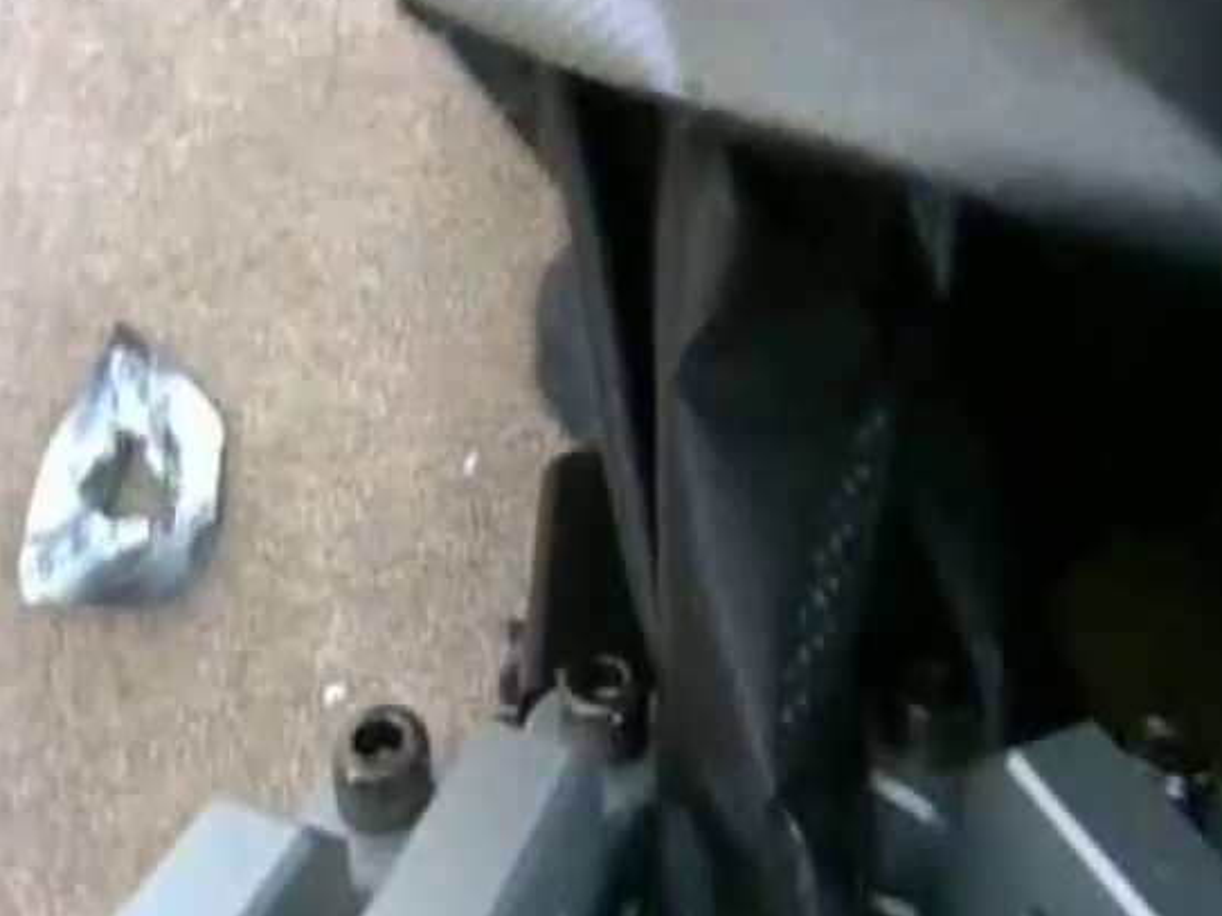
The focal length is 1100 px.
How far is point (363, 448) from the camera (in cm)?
33.4
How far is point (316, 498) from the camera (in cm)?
32.9
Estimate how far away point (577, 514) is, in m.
0.12
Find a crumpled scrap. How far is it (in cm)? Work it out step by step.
Location: (127, 476)
Endpoints: (42, 457), (221, 500)
Apparent size = √((221 - 42)² + (500 - 457)²) = 184 px
Real size ≈ 5.0 cm
Distance = focal length · real size / apparent size = 1100 · 5.0 / 184 = 29.9 cm
